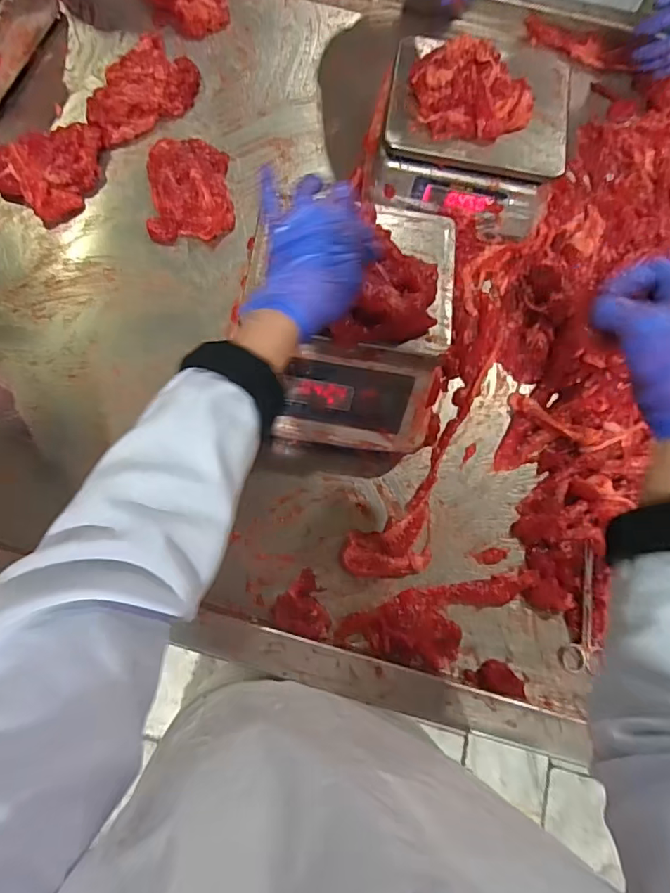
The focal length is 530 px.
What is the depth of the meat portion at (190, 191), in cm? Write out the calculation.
Edge pixels: (172, 138), (172, 244)
Physical span ~ 14.5 cm
Span in the image = 244 - 138 = 106 px
Distance = focal length * physical span / span in the image = 530 * 14.5 / 106 = 72.5 cm
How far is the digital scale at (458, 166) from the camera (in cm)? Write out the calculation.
Edge pixels: (525, 45), (489, 234)
Physical span ~ 25.7 cm
Span in the image = sqrt((525 - 489)**2 + (234 - 45)**2) = 192 px
Distance = focal length * physical span / span in the image = 530 * 25.7 / 192 = 70.9 cm
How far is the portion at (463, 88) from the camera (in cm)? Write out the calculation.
Edge pixels: (409, 90), (531, 91)
Physical span ~ 14.7 cm
Span in the image = sqrt((531 - 409)**2 + (91 - 90)**2) = 122 px
Distance = focal length * physical span / span in the image = 530 * 14.7 / 122 = 63.9 cm
